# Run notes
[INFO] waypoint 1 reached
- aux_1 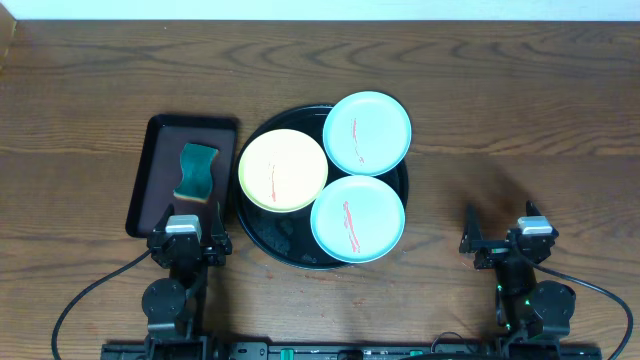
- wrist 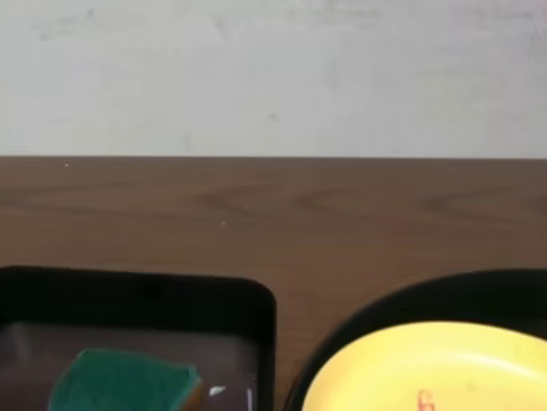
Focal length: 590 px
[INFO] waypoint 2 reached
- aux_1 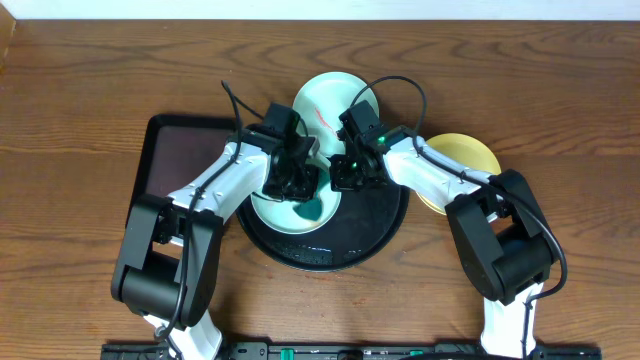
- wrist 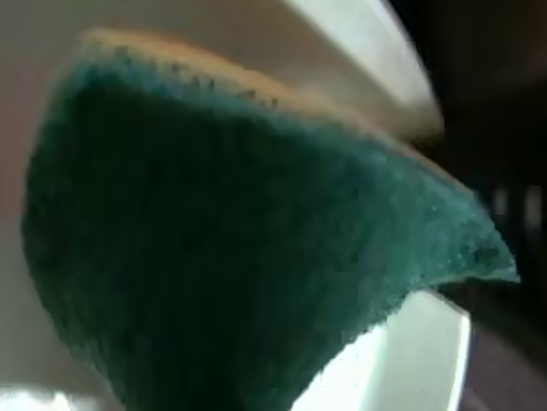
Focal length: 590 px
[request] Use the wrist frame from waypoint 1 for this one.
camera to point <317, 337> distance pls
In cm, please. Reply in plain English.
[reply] Depth: 37.2 centimeters.
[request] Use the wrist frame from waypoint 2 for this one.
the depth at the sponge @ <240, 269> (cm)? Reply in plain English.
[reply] About 7.5 centimeters.
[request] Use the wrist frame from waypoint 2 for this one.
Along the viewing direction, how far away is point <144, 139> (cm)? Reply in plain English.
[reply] About 7.1 centimeters.
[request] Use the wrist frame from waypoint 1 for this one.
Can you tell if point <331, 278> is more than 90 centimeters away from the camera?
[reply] No
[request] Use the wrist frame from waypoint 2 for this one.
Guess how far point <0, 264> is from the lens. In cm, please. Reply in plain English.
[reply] Maybe 9.2 centimeters.
